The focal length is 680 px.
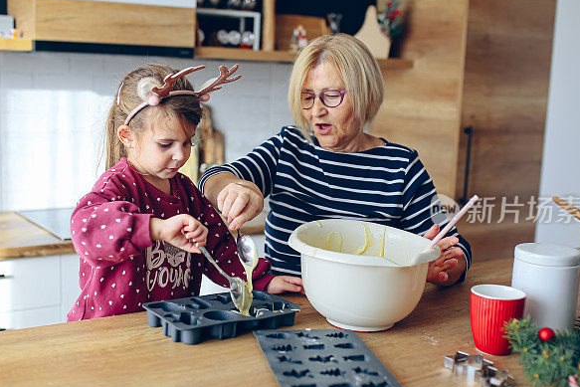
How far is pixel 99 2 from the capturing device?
2438mm

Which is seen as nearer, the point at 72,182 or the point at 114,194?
the point at 114,194

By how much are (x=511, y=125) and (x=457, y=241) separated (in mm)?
1832

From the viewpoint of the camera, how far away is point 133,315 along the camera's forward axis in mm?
1324

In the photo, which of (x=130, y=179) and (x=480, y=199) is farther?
(x=480, y=199)

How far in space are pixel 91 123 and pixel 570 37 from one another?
2342mm

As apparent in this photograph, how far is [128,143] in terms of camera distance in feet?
5.05

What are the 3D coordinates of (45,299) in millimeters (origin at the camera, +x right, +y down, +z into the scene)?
(-857, 373, 2335)

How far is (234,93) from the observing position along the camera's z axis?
3.27m

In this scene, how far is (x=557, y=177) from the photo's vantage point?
356 cm

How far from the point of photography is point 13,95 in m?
2.74

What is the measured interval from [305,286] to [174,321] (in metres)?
0.27

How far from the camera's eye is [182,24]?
2.63m

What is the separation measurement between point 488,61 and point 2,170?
2202 millimetres

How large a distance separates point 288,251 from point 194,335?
706 mm

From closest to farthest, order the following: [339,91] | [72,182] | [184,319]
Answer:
[184,319]
[339,91]
[72,182]

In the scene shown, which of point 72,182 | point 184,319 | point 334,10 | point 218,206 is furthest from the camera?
point 334,10

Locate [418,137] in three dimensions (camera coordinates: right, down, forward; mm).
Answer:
(620, -269, 3347)

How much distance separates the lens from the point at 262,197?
1527mm

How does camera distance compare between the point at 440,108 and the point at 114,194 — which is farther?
the point at 440,108

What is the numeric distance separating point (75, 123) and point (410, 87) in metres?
1.60

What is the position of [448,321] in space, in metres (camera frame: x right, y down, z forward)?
(0.32, 0.26, 1.41)

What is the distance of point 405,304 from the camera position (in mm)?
1270
